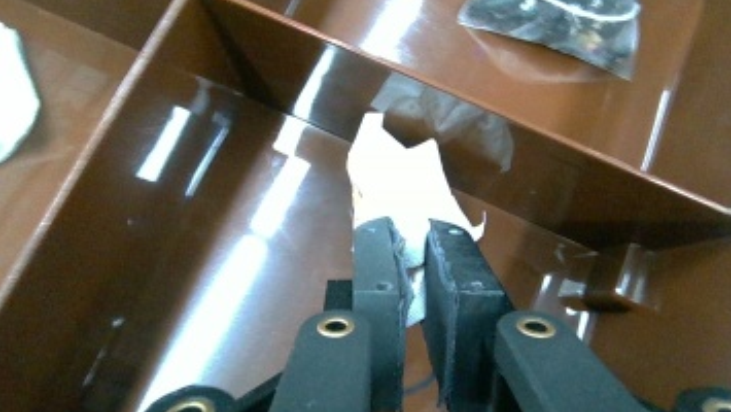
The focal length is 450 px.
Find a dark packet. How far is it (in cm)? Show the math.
Pixel: (559, 17)
Endpoints: (460, 21), (636, 33)
Size in the image = √((636 - 460)² + (33 - 21)²) = 176 px
Physical size ≈ 5.2 cm
Distance from the camera = focal length · physical size / size in the image = 450 · 5.2 / 176 = 13.3 cm
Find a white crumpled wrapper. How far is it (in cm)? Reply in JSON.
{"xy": [400, 176], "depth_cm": 10.0}
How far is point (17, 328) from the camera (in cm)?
8.6
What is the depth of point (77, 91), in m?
0.136
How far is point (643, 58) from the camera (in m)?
0.142
